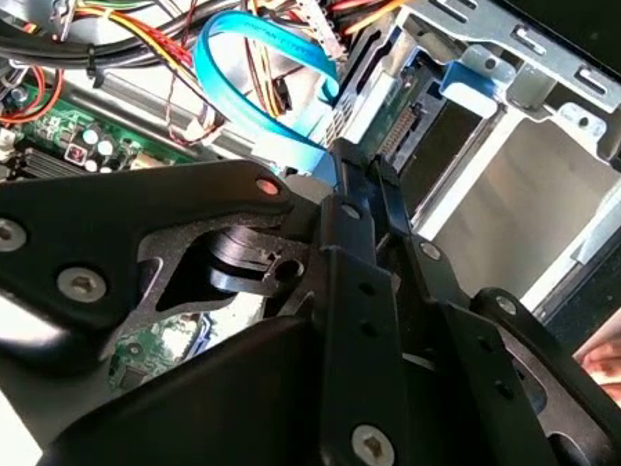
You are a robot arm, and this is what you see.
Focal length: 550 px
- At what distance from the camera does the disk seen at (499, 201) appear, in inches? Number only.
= 10.6
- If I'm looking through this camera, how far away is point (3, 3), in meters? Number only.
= 0.237
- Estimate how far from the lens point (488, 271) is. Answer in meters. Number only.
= 0.255
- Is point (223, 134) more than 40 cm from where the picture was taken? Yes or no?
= no
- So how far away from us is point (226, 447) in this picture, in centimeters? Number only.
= 6.6
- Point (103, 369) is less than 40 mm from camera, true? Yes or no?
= no
